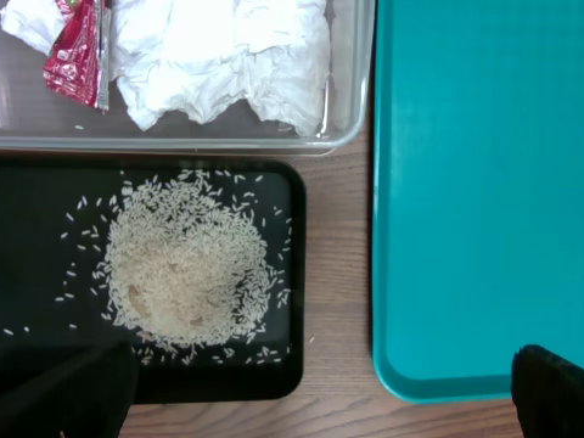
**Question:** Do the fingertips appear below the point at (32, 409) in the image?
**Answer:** No.

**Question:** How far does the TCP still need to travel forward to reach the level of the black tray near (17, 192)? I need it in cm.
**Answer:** 21.1 cm.

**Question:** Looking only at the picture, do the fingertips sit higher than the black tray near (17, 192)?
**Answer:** No.

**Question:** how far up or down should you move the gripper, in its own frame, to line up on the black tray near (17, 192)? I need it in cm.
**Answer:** Down by 4.2 cm.

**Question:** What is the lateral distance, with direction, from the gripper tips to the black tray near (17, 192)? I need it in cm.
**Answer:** Left by 23.9 cm.

